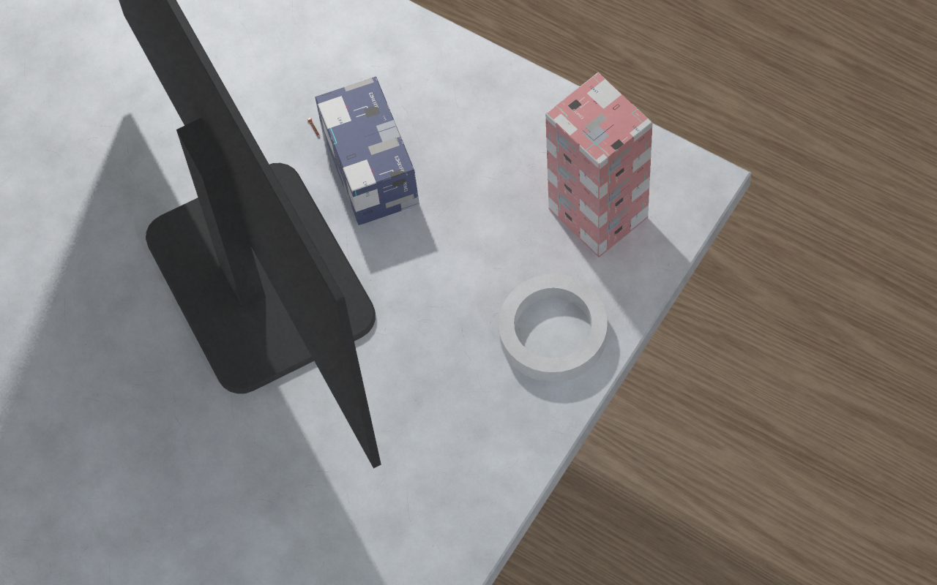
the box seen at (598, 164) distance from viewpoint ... 2.12 metres
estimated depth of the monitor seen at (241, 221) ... 2.13 metres
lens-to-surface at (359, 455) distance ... 2.20 metres
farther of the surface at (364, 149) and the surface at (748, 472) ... The surface at (748, 472)
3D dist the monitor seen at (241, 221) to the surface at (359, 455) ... 0.26 metres
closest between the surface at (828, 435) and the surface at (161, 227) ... The surface at (161, 227)
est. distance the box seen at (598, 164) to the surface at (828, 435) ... 0.97 metres
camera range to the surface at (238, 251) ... 2.17 metres
